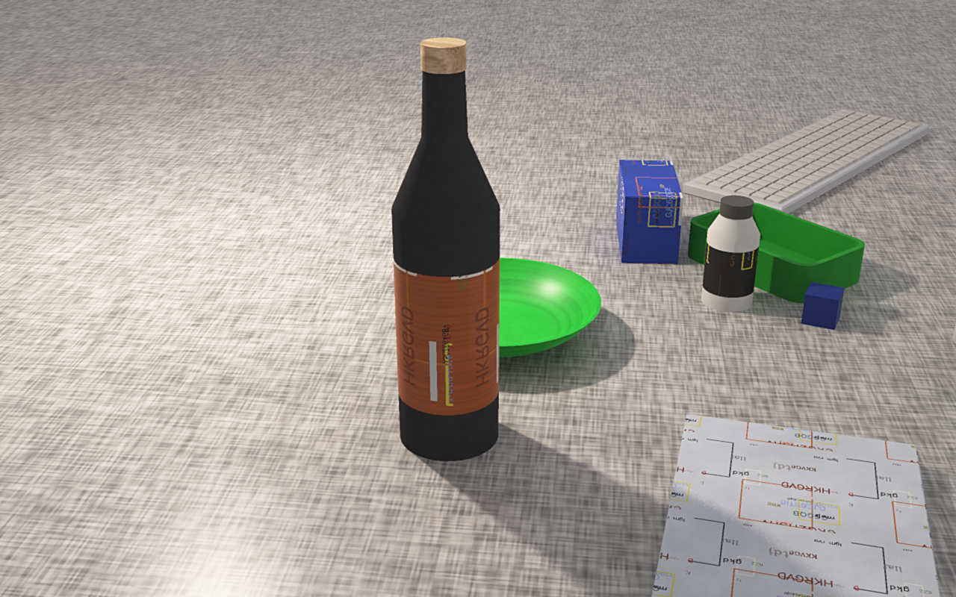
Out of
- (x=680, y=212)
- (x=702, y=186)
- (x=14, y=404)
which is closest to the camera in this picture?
(x=14, y=404)

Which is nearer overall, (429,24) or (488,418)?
(488,418)

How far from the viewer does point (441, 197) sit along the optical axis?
0.732m

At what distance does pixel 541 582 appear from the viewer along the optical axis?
0.691 meters

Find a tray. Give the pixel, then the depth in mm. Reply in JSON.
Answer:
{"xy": [794, 247], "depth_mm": 1160}

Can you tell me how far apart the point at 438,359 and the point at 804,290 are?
438 millimetres

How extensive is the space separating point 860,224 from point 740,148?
0.293m

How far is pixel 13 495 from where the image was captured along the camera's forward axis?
30.50 inches

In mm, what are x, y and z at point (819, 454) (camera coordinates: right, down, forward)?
(246, 112, 790)

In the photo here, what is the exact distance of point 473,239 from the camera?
2.436 feet

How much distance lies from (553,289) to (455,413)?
276 mm

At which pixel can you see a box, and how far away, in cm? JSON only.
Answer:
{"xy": [648, 212], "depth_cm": 111.5}

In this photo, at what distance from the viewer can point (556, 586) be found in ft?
2.254

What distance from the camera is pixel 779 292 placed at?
3.496 ft

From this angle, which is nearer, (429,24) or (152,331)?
(152,331)

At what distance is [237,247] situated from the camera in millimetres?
1182

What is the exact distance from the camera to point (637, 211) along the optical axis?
111.6 cm

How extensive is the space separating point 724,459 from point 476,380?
0.612 feet

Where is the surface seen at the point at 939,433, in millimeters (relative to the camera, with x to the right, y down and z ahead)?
(356, 104, 845)
